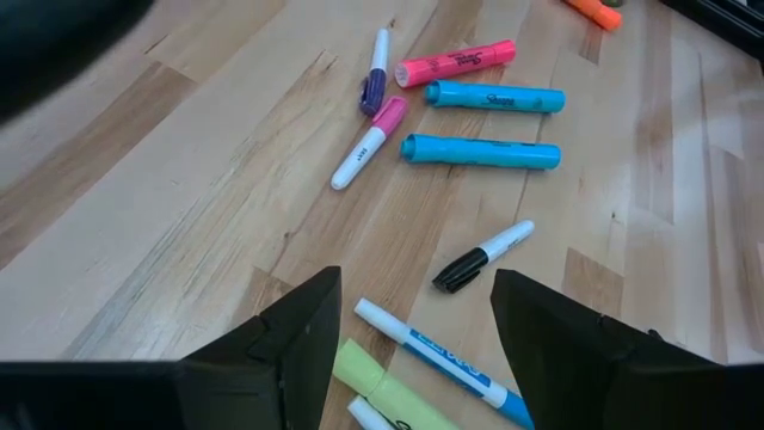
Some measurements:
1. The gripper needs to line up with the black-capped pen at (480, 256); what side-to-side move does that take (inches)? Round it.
Right: 2 inches.
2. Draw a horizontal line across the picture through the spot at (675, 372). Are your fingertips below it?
No.
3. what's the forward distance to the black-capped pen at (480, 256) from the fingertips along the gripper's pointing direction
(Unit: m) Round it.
0.11 meters.
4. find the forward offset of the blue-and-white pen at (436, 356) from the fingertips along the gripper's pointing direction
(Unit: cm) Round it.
7 centimeters.
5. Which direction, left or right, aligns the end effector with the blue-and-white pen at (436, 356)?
Right.
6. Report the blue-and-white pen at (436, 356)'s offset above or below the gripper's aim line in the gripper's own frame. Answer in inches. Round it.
Down: 3 inches.
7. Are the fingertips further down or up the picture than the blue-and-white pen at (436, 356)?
Up.
